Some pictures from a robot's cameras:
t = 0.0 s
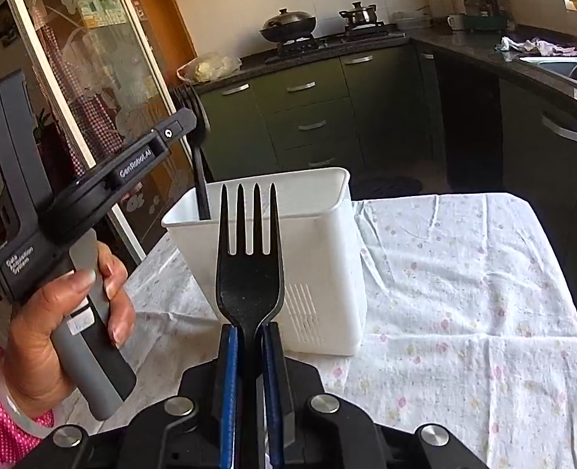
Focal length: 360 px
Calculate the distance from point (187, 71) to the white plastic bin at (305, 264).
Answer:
6.1 feet.
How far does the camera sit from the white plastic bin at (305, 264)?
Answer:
0.8 feet.
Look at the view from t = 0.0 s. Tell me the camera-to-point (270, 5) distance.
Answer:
6.3 feet.
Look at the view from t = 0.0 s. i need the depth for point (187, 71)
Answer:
5.8 feet.
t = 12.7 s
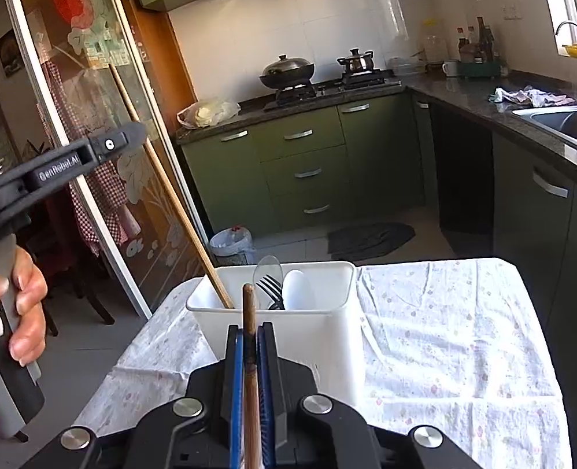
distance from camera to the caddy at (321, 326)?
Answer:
0.9 feet.
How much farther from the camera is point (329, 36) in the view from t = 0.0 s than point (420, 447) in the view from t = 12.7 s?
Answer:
5.9 feet.
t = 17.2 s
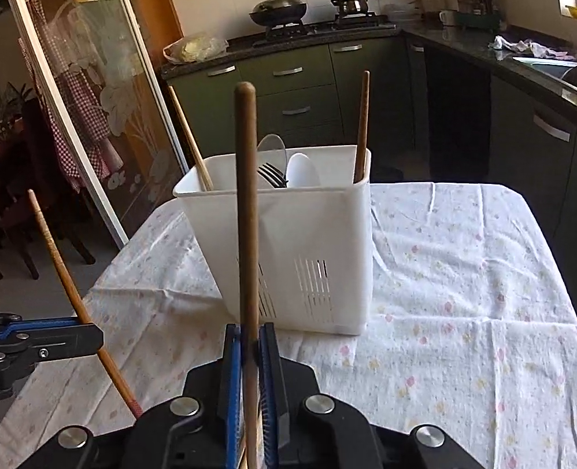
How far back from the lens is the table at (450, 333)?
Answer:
0.9 feet.
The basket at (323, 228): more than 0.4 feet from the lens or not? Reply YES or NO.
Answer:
YES.
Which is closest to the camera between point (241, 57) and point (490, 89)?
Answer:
Point (490, 89).
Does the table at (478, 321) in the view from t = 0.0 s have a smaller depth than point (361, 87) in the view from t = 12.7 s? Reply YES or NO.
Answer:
YES.
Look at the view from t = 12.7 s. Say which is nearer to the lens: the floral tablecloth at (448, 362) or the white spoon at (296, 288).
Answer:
The white spoon.
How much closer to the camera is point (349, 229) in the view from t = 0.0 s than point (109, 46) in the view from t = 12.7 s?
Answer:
3.6 feet.
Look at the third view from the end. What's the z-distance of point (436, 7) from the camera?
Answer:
5.8 feet.
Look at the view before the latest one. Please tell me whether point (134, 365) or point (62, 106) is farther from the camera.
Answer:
Point (62, 106).
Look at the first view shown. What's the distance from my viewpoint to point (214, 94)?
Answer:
5.8 feet.
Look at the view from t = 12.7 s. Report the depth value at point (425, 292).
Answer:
1.5 feet.
